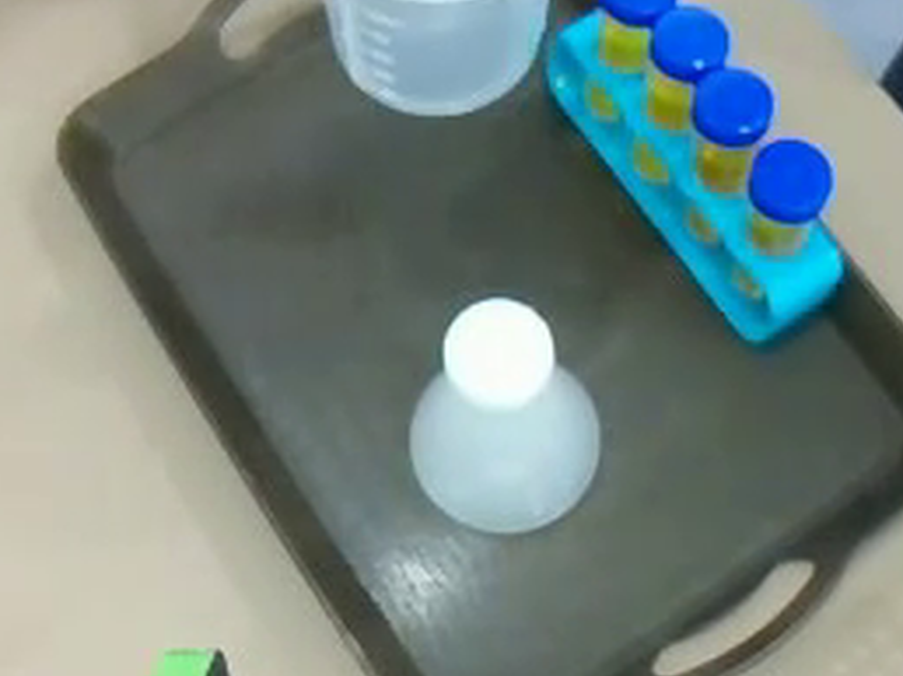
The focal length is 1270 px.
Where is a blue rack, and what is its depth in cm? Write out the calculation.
Location: (761, 292)
Endpoints: (572, 26), (807, 313)
Size in pixels = sqrt((807 - 572)**2 + (313 - 26)**2) = 371 px
Actual size ~ 17.3 cm
Distance from the camera = focal length * actual size / size in pixels = 1270 * 17.3 / 371 = 59.2 cm
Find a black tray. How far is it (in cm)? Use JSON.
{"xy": [295, 229], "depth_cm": 60.8}
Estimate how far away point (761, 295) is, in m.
0.566
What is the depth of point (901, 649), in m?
0.548
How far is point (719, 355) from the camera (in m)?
0.589
